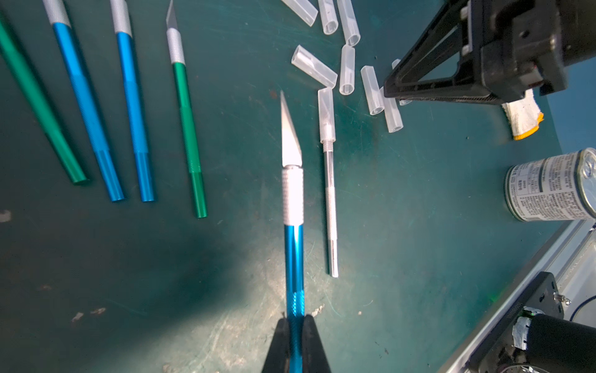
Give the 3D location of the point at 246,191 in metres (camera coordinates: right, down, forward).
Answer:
(-0.034, -0.003, 0.147)

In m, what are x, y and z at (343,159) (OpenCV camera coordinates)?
(0.042, -0.030, 0.179)

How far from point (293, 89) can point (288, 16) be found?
0.06 meters

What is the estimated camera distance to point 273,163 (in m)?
0.16

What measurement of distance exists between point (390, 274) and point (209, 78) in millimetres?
210

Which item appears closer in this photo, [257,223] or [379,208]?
[257,223]

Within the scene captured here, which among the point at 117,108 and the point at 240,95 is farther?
the point at 240,95

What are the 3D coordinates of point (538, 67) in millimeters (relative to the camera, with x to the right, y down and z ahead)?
(118, -59, 101)

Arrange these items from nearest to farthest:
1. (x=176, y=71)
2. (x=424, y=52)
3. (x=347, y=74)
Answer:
(x=176, y=71) → (x=424, y=52) → (x=347, y=74)

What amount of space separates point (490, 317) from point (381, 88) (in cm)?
27.5

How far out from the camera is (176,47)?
133 mm

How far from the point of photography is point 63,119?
11.3 centimetres

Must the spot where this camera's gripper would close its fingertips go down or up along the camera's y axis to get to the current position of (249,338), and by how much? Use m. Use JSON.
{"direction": "down", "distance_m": 0.039}

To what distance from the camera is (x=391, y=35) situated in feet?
0.69

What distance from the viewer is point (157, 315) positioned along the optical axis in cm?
12.4

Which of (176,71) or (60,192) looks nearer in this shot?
(60,192)

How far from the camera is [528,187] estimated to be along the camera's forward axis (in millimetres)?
248

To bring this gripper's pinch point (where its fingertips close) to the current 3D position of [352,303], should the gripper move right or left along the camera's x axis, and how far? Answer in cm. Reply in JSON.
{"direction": "right", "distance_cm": 4.8}

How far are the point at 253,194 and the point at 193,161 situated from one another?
4.3cm

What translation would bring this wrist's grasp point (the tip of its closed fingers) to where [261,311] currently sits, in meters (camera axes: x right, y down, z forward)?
(-0.023, 0.024, 0.051)

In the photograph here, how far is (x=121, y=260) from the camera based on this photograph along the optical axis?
0.390 ft

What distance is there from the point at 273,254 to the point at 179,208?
68 millimetres

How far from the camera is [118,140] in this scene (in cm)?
12.2

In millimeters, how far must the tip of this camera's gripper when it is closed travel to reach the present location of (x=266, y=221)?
69

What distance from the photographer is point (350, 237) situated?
17.7cm

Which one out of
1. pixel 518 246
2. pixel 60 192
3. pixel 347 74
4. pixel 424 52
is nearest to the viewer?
pixel 60 192

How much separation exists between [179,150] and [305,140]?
90 mm
